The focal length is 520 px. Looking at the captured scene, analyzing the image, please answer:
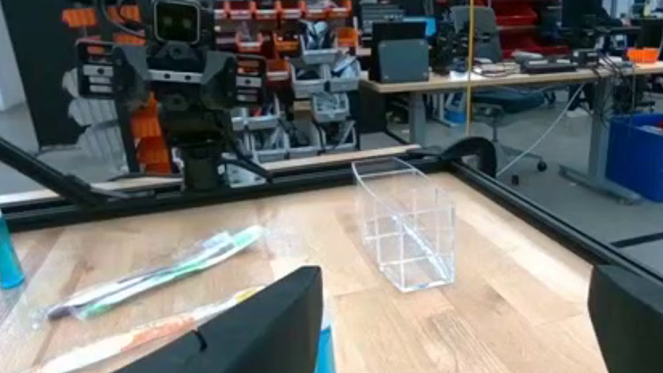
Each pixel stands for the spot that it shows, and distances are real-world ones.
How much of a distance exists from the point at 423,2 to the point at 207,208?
14.891 ft

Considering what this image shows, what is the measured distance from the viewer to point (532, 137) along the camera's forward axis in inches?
147.93

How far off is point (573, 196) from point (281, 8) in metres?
1.937

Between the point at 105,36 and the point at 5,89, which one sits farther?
the point at 5,89

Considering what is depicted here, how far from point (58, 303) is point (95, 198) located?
0.226m

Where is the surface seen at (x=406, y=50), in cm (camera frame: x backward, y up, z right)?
(-232.8, 61.1, 34.7)

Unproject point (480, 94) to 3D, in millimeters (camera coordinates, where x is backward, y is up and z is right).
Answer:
(-3055, 558, 907)

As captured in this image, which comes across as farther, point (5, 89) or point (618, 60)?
point (5, 89)

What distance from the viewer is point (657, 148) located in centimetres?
263.4

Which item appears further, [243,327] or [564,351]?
[564,351]

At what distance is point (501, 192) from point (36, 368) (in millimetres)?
525

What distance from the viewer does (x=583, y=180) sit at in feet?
10.058

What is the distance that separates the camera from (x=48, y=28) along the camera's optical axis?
390.5cm

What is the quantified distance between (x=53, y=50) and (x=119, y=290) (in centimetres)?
397.0

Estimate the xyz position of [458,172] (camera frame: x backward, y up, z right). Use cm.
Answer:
(-78.2, 2.1, 19.7)

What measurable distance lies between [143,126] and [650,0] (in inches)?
185.15

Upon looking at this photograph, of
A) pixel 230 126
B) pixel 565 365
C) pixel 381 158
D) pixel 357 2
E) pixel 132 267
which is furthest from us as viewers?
pixel 357 2

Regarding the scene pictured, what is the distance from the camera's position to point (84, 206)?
2.364ft

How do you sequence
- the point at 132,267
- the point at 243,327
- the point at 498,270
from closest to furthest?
the point at 243,327, the point at 498,270, the point at 132,267

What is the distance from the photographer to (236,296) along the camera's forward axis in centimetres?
49.6

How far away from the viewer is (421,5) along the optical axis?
15.766 feet

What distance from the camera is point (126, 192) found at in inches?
30.56

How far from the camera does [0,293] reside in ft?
1.804
